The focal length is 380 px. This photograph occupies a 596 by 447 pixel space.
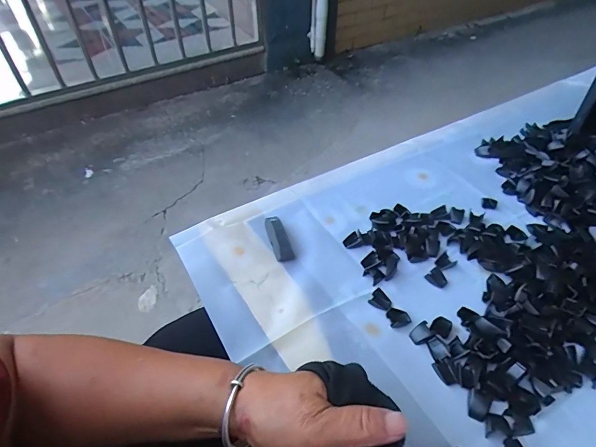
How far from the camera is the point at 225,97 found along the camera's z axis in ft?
5.20

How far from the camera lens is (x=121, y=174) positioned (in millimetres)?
1359

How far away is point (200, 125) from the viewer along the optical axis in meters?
1.50

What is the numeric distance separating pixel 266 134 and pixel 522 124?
94.8cm

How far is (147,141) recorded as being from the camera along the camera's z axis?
1426mm

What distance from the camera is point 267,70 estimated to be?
1.76 meters

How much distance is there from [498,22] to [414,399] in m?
2.63

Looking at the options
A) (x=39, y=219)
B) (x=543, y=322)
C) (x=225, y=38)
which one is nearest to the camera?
(x=543, y=322)

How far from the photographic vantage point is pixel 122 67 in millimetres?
1638

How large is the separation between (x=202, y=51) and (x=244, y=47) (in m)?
0.21

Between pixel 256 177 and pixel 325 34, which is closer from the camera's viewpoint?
pixel 256 177

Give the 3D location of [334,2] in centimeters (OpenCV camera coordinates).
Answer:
(16.2, -99.5, 173.0)

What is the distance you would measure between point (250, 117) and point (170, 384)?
1373 mm

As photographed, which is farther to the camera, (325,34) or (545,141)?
(325,34)

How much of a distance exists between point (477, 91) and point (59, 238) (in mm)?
1673

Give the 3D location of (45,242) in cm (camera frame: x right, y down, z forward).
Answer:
(-74.2, 5.5, 113.1)

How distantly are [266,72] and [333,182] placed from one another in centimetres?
135.8

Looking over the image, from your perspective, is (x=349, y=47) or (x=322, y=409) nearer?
(x=322, y=409)

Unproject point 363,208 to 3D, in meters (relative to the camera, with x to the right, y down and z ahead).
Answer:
(0.092, -0.021, 0.539)

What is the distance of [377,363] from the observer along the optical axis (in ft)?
1.21

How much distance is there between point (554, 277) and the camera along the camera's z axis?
1.355 ft

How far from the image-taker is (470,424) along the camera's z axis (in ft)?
1.09

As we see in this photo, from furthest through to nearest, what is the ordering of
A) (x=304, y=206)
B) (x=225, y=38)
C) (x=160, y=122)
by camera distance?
(x=225, y=38), (x=160, y=122), (x=304, y=206)
